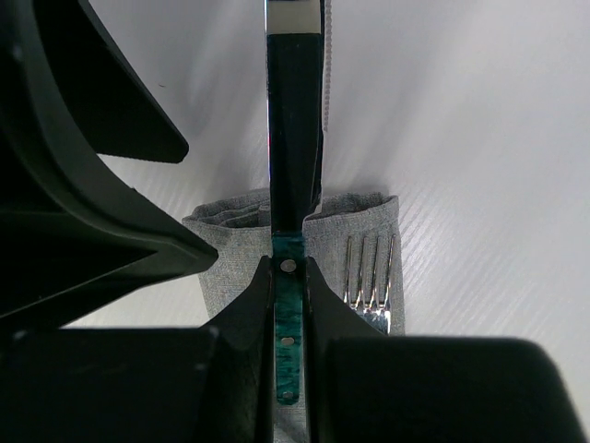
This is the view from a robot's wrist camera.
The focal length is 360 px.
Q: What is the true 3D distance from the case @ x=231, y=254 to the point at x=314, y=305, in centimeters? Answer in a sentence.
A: The 3D distance between the case @ x=231, y=254 and the point at x=314, y=305 comes to 7.5 cm.
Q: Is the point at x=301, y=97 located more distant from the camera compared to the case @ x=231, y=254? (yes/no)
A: No.
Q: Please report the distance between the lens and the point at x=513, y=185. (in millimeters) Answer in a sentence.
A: The depth of the point at x=513, y=185 is 171 mm.
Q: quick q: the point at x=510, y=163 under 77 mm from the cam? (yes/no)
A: No.
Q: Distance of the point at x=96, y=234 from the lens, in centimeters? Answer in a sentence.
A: The point at x=96, y=234 sits 8.9 cm from the camera.
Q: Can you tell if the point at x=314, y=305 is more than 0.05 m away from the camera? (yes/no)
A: Yes.
